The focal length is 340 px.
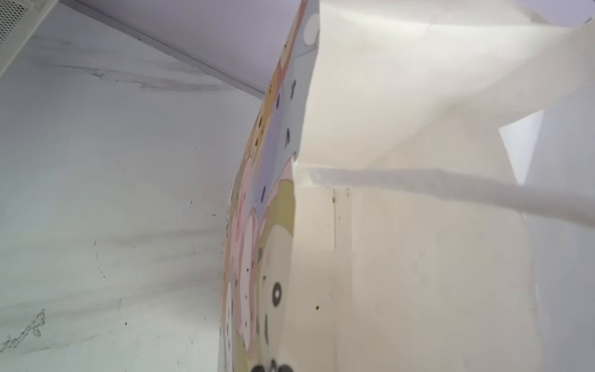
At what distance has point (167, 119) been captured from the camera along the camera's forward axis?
1.664 feet

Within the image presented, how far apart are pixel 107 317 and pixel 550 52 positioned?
0.435m

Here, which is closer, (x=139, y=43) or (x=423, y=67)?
(x=423, y=67)

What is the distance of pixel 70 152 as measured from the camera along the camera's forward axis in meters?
0.424

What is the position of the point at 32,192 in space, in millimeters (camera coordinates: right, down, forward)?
(-315, 7, 387)

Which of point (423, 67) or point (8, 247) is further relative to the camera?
point (8, 247)

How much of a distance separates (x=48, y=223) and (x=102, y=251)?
67 millimetres

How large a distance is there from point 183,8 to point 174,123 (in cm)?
16.6

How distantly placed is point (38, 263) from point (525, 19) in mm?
460

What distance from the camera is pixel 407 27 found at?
0.440 ft

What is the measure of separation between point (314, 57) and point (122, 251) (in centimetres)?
40.4

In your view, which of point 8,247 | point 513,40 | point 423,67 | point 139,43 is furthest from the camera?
point 139,43

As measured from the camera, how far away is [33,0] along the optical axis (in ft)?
1.081

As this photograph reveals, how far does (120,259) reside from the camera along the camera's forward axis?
0.406 metres

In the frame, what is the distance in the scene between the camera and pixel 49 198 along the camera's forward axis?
0.393 metres

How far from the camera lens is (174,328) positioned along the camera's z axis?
0.405 m

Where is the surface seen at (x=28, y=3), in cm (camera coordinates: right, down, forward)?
(-27.2, -17.2, 33.1)

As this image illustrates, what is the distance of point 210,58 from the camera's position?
0.590 m

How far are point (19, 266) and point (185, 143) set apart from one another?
0.248 m

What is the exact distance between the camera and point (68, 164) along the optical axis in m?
0.418

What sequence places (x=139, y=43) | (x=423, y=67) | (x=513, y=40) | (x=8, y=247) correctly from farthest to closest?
(x=139, y=43), (x=8, y=247), (x=423, y=67), (x=513, y=40)

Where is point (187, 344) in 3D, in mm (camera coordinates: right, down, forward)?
(-135, 179, 406)
